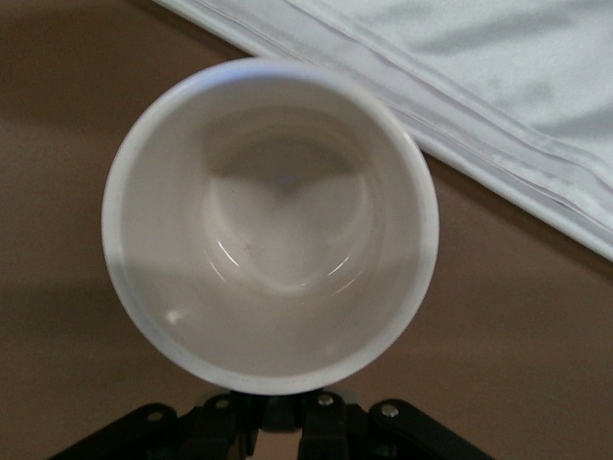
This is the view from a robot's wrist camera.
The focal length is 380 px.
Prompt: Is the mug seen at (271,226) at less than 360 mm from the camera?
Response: Yes

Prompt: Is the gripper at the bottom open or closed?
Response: Its black fingers look mostly closed, with only a small gap between them at the cup's rim.

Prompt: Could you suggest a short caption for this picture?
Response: Looking down into a white cup

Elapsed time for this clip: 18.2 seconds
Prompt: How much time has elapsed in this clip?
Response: 18.2 seconds

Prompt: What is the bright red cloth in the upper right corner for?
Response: The cloth in the upper right is white or pale grey, not red, and its purpose isn't clear from the photo.

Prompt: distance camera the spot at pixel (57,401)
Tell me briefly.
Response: Roughly 204 mm.

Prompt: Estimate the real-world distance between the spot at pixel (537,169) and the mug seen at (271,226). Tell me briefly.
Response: 154 mm

